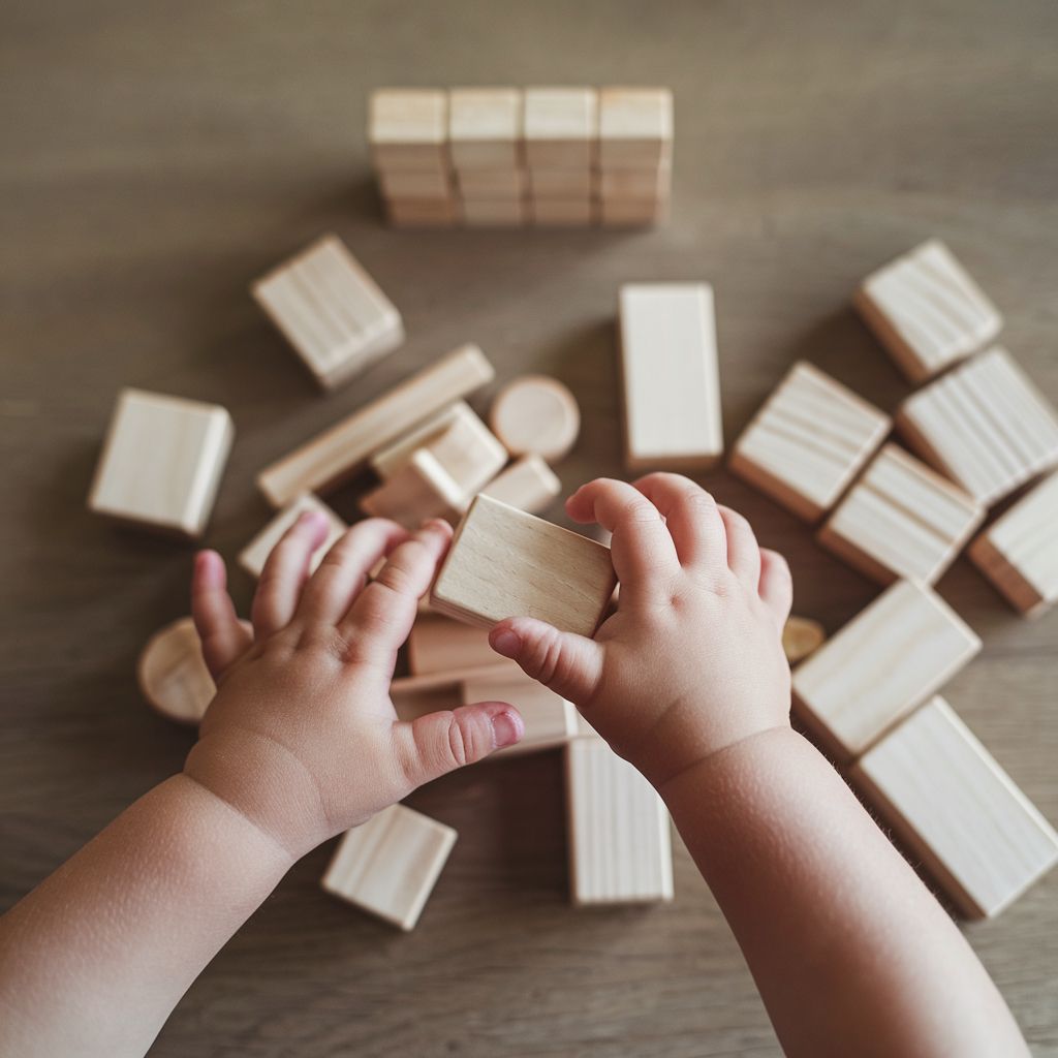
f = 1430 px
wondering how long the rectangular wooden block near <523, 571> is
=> 4.9 cm.
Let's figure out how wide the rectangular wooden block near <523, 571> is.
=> 3.0 cm.
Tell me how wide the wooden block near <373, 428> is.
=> 1.6 cm.
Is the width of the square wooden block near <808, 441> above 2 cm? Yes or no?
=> Yes.
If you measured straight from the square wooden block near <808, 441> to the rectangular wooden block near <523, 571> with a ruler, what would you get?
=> 15.8 cm.
